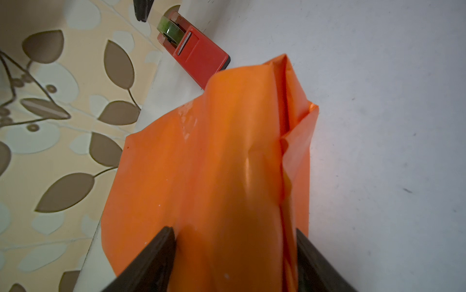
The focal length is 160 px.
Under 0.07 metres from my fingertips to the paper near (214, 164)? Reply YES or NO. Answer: YES
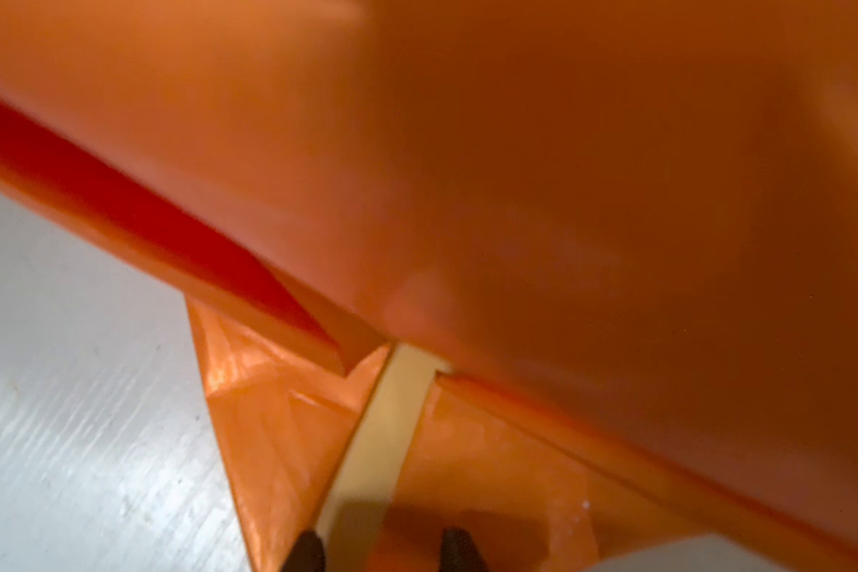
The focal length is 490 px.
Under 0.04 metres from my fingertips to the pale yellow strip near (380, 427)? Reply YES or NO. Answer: YES
